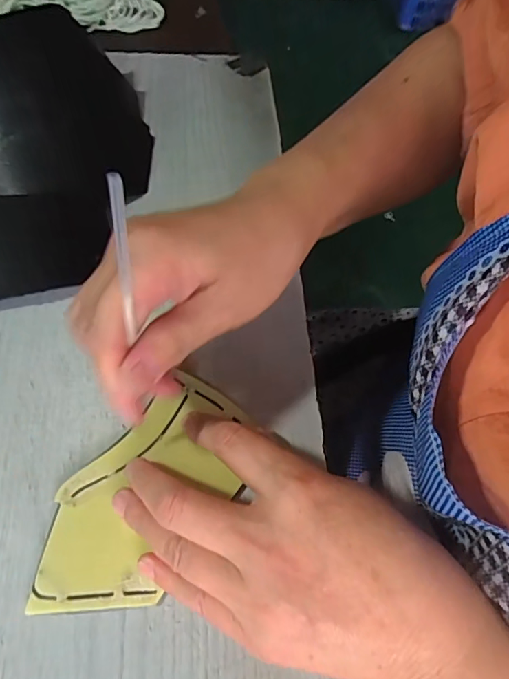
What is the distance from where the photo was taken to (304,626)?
16.7 centimetres

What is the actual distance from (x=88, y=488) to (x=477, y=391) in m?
0.19

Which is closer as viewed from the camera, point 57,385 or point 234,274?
point 234,274

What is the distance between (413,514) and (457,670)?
111mm

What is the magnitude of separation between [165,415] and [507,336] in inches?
6.79

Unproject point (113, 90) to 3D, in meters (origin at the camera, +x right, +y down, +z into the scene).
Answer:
(-0.109, -0.187, 0.375)

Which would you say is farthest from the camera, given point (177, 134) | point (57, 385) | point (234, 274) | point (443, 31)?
point (177, 134)

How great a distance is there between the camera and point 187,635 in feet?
0.66

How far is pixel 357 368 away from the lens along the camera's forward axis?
0.44 meters

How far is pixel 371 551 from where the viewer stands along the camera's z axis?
174mm

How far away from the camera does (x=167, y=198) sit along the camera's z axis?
348 millimetres

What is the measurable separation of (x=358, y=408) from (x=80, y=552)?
0.876 feet

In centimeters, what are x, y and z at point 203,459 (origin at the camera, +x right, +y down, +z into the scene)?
(-2.8, 6.8, 24.3)

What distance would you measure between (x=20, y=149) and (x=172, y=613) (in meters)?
0.31

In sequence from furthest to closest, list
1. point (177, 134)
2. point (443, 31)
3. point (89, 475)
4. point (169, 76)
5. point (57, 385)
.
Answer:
point (169, 76)
point (177, 134)
point (443, 31)
point (57, 385)
point (89, 475)

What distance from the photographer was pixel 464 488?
0.621 feet

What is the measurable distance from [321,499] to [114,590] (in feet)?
0.37

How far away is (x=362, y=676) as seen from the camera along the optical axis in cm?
17.1

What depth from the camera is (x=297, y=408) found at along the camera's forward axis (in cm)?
26.6

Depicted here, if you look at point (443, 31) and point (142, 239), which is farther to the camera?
point (443, 31)

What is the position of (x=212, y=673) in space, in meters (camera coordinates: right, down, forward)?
(-0.019, 0.155, 0.192)

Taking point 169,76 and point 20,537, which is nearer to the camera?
point 20,537

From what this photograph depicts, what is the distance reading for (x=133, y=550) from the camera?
0.21 m
